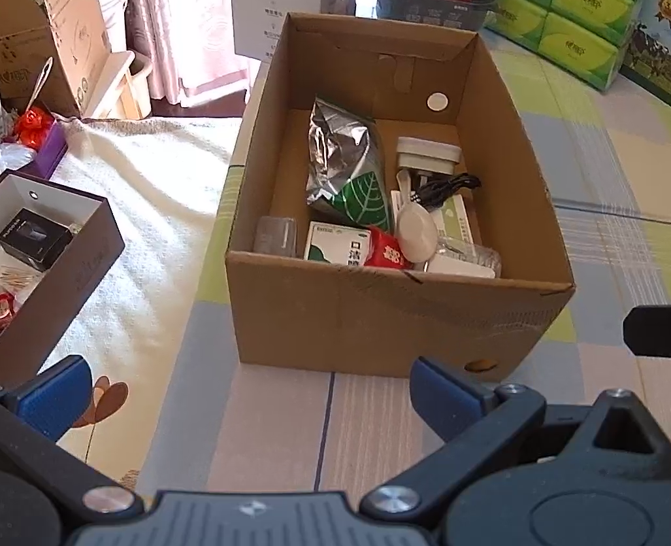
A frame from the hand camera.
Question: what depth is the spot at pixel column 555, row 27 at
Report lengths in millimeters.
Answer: 651 mm

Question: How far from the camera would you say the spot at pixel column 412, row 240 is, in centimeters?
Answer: 37.1 cm

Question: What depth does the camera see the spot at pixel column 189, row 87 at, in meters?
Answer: 1.747 m

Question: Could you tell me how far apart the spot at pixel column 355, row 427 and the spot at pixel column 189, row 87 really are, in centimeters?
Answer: 173.5 cm

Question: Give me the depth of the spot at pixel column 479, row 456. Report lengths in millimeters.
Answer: 76 mm

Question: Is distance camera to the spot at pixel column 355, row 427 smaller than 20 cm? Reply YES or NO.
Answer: NO

